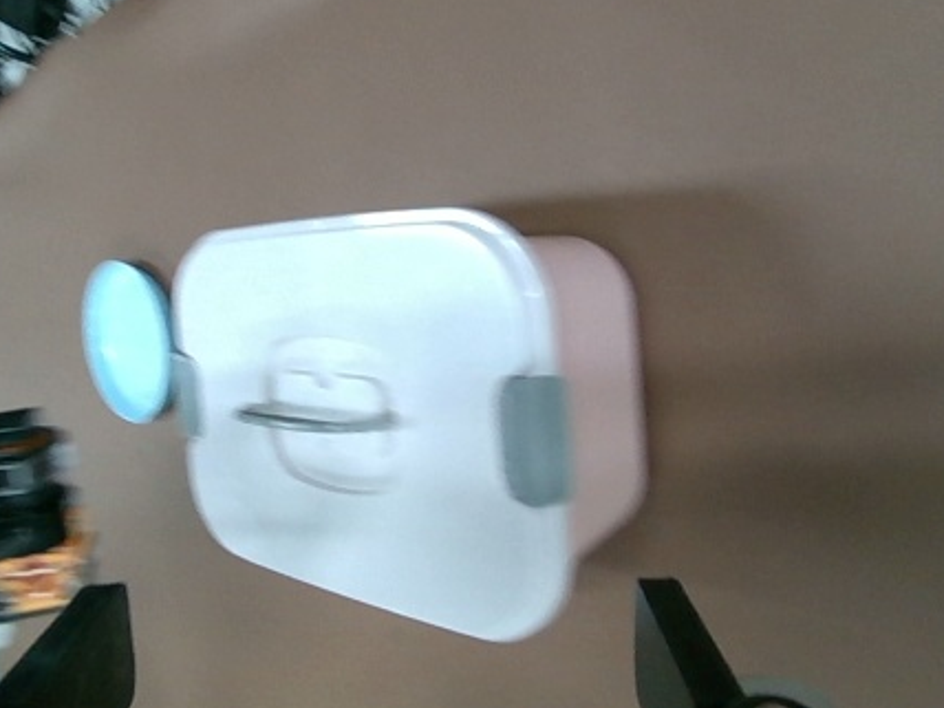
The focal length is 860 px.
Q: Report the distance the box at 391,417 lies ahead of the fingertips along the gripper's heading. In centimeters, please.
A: 32.1 cm
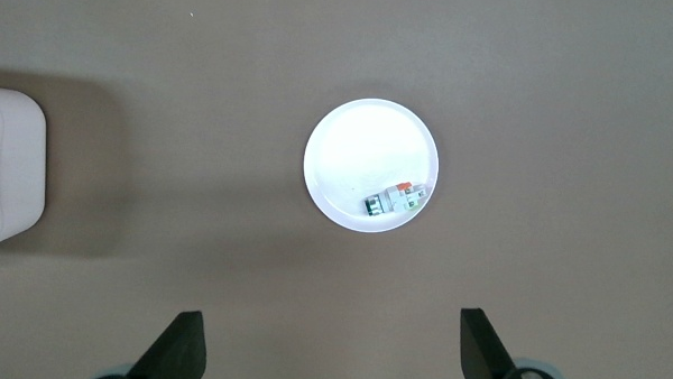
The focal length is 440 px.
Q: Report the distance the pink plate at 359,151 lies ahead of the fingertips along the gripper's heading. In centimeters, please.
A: 44.3 cm
